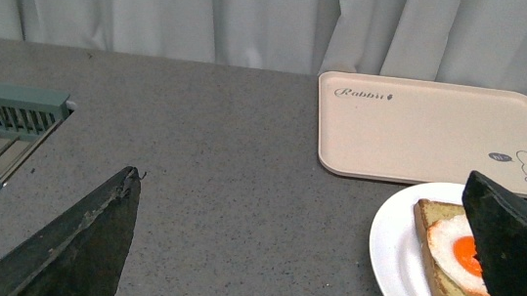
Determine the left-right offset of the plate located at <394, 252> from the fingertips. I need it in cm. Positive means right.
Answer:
+12.0
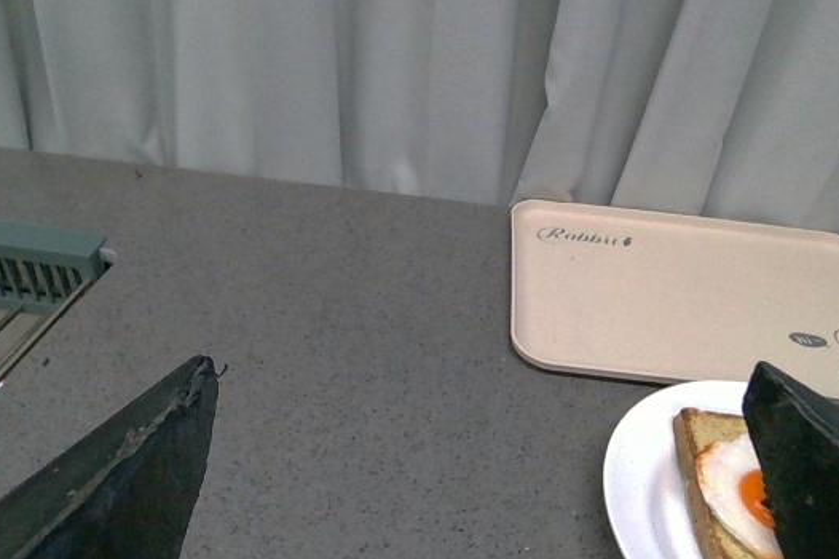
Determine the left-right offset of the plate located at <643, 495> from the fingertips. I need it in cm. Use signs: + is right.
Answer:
+12.7
